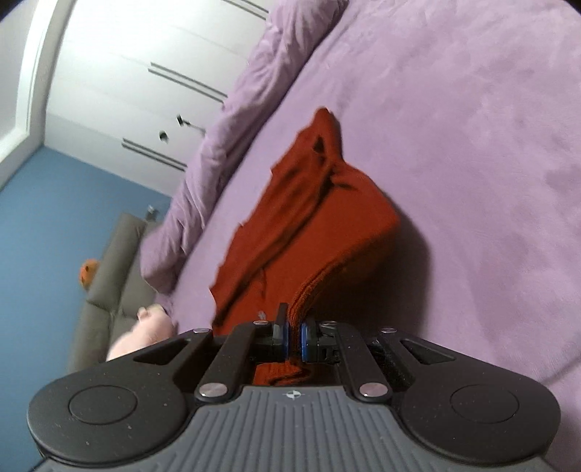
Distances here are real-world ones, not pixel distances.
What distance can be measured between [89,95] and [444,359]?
2.854 metres

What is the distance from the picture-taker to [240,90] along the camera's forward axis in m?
0.841

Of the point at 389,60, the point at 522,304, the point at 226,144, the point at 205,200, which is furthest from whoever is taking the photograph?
the point at 205,200

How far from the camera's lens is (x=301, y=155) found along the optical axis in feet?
1.371

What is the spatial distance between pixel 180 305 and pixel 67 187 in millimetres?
2088

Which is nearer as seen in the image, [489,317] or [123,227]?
[489,317]

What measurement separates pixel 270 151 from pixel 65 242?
2.153 metres

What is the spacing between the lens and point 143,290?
5.252ft

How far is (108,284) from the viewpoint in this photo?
149.0cm

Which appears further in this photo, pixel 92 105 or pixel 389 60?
pixel 92 105

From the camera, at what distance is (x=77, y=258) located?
5.654 feet

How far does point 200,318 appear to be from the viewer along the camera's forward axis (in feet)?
2.340

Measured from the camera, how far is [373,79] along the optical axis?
13.25 inches

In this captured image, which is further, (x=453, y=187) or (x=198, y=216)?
(x=198, y=216)

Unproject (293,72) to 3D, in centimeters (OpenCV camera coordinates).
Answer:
(0.8, -52.1, 75.6)

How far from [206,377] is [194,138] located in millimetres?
2540

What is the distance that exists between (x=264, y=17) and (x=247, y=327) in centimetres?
223.5

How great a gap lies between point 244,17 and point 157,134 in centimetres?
129.0

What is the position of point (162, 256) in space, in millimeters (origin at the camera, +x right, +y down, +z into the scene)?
(-629, 96, 1233)

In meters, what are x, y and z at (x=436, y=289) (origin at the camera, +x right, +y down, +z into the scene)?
(0.096, 0.035, 0.158)

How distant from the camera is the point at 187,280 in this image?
1.095m

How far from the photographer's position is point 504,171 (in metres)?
0.131

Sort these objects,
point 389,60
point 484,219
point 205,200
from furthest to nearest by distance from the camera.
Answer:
point 205,200 > point 389,60 > point 484,219
